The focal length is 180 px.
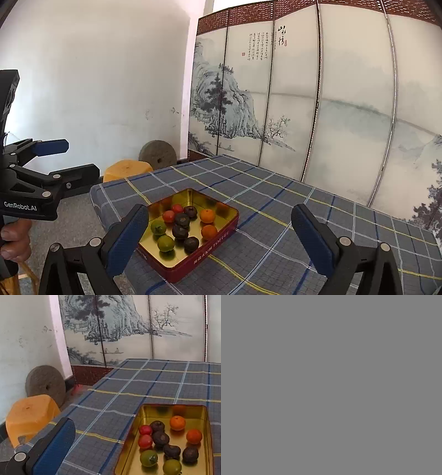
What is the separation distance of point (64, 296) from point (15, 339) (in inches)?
25.70

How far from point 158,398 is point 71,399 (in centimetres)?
149.0

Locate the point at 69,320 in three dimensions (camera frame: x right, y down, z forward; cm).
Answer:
(-45.3, -64.5, 171.2)

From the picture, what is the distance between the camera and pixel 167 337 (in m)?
1.228

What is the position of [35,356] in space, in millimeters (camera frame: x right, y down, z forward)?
(-789, -269, 1689)

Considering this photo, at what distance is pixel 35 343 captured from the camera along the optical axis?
1665mm

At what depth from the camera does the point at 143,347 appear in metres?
1.440

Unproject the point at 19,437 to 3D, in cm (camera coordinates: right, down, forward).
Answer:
(-54.1, 30.6, 89.0)

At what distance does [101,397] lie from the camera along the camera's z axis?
24.92 inches

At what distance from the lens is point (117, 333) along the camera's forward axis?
4.947 ft

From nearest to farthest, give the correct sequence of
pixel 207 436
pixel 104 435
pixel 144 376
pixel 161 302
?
1. pixel 207 436
2. pixel 104 435
3. pixel 144 376
4. pixel 161 302

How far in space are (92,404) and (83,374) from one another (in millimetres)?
1390

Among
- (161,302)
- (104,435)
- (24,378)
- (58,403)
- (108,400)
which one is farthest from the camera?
(58,403)

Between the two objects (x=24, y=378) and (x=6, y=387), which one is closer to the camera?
(x=6, y=387)

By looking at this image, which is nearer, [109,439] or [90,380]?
[109,439]

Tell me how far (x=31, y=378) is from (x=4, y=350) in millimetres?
385

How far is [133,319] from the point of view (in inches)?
54.03

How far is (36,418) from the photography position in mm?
858

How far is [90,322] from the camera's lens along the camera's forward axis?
1.598m

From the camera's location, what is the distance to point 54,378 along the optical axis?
5.897 ft

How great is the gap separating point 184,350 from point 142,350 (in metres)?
0.406

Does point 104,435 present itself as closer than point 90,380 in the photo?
Yes

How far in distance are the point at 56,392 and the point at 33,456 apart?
1826mm
